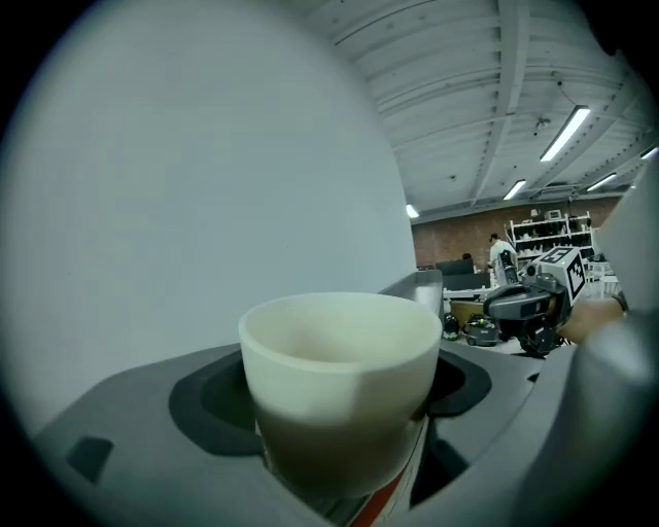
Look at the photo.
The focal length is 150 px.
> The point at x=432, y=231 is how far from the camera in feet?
15.1
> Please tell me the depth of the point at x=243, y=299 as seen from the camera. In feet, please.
0.5
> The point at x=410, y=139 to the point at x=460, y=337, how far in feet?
9.7
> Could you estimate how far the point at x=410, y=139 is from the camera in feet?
5.2
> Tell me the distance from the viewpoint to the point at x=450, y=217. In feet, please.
13.9
